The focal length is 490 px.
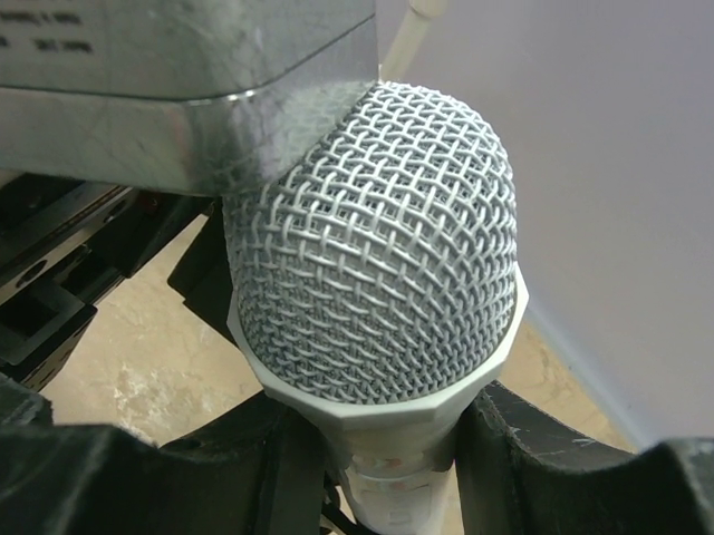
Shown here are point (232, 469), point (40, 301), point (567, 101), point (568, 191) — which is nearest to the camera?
point (232, 469)

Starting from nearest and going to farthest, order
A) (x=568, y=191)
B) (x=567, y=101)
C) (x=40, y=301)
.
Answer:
1. (x=40, y=301)
2. (x=567, y=101)
3. (x=568, y=191)

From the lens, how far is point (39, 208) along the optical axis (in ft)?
0.29

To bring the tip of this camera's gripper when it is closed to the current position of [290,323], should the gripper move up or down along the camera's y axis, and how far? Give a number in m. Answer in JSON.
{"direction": "up", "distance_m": 0.020}

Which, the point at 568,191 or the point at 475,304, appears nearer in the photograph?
the point at 475,304

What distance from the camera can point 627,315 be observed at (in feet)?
1.85

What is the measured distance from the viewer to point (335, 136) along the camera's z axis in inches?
2.76

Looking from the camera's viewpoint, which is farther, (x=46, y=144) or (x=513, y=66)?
(x=513, y=66)

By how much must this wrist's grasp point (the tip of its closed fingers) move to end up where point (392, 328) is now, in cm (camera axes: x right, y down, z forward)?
(-0.6, -2.0, -8.0)

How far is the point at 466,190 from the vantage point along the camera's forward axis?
2.60 inches

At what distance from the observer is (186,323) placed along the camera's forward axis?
501 millimetres

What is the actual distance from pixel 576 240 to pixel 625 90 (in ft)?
0.59

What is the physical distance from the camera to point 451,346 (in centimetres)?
7.3

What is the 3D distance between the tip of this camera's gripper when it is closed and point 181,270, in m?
0.09

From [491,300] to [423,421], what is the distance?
23 mm

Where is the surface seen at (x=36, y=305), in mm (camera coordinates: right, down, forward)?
(-73, 9, 117)

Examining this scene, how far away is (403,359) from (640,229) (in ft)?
1.77

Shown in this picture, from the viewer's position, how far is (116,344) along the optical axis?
47.2cm

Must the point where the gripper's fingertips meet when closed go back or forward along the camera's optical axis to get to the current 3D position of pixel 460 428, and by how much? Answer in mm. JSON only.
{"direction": "back", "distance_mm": 41}

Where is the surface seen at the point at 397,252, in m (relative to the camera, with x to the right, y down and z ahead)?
(0.005, -0.002, 0.063)

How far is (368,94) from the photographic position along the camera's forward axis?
0.08m

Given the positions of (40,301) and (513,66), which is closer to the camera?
(40,301)

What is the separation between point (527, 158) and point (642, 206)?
14.6 centimetres

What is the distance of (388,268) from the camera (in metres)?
0.06

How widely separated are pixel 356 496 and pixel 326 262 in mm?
81

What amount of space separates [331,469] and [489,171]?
0.270ft

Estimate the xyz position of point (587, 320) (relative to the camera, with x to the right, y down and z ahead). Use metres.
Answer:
(0.302, 0.069, 0.609)
